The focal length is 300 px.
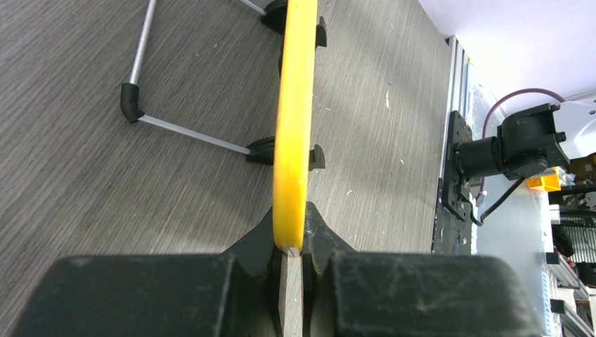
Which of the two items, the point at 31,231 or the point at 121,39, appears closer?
the point at 31,231

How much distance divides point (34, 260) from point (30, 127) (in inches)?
2.92

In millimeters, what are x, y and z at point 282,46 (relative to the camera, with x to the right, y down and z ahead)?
(-16, -128, 312)

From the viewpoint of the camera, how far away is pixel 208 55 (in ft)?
0.83

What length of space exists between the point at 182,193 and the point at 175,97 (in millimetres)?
73

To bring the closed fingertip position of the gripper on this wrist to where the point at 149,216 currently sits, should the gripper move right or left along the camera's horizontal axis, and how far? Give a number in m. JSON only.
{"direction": "left", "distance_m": 0.096}

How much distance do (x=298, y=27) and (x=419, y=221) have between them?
15.55 inches

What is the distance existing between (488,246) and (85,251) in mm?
598

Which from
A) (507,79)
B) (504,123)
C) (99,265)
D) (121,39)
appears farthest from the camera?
(507,79)

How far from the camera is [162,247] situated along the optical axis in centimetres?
20.2

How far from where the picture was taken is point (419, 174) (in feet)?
1.44

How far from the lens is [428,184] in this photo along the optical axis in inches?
17.75

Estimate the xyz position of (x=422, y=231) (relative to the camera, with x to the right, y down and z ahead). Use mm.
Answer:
(172, 83, 415)

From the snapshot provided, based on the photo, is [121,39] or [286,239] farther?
[121,39]

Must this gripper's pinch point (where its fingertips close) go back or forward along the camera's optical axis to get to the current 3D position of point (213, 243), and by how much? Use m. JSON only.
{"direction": "forward", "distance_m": 0.076}

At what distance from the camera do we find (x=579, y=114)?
384mm

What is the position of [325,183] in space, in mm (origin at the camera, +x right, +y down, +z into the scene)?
(28, 13, 312)

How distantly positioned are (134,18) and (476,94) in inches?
26.68

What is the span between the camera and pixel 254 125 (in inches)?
10.64

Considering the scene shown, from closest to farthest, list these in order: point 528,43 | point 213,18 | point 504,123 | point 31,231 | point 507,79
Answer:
point 31,231
point 213,18
point 504,123
point 528,43
point 507,79

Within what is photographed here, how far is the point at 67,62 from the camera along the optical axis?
18.9 centimetres

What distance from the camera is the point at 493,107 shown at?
2.293ft

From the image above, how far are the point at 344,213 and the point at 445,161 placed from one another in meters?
0.27

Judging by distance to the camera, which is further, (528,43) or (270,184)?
(528,43)

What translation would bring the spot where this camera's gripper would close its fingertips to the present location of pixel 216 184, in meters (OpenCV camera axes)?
(-0.060, -0.007, 0.087)

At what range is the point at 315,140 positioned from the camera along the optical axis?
316mm

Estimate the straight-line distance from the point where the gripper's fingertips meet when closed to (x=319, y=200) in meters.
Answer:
0.16
